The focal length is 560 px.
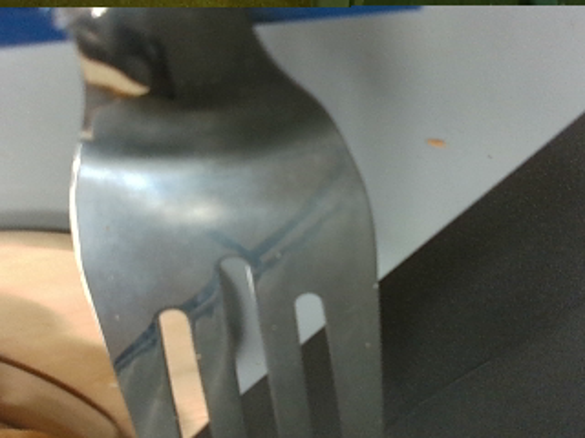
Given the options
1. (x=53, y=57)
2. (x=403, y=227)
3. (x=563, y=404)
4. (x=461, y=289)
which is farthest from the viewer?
(x=461, y=289)

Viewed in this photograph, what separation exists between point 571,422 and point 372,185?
0.631 feet

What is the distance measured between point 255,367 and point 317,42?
13.0 centimetres

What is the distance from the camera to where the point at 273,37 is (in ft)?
0.495

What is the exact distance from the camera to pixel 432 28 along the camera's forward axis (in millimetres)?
160

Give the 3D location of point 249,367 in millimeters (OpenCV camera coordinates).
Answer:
(-21, 60, 223)

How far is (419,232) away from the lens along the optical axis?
201mm

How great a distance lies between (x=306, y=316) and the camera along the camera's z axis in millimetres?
214

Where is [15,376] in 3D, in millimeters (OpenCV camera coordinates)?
(-86, 48, 169)

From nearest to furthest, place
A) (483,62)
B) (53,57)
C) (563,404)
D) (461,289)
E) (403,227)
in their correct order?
1. (53,57)
2. (483,62)
3. (403,227)
4. (563,404)
5. (461,289)

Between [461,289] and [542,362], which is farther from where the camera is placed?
[461,289]

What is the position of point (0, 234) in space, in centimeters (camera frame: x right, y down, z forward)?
(-8.5, 0.5, 15.9)

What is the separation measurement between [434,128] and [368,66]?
0.032 meters

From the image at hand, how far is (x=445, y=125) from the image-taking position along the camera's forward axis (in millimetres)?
178

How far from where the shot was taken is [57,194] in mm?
166

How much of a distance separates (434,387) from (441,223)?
18.7cm

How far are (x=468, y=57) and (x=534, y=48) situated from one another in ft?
0.068

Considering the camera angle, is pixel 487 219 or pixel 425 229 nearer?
pixel 425 229

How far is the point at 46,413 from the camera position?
16.8 centimetres

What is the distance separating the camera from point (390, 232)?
0.651 feet

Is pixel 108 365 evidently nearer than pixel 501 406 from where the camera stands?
Yes

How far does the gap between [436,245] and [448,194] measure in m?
0.229

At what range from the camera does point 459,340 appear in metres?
0.358
